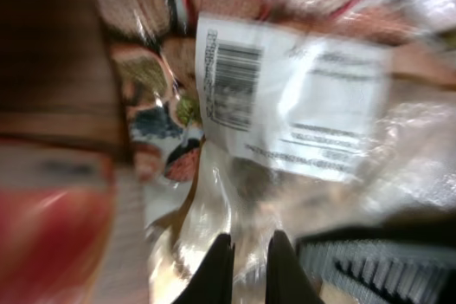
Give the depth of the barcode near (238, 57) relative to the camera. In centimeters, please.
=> 9.3 centimeters, roughly.
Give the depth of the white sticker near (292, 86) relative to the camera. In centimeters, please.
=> 9.8 centimeters, roughly.
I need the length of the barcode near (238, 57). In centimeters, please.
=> Around 2.8 centimeters, longest side.
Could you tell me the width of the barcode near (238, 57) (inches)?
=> About 0.6 inches, judging by the image.
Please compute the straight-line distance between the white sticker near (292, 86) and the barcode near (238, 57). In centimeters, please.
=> Somewhere around 2.1 centimeters.
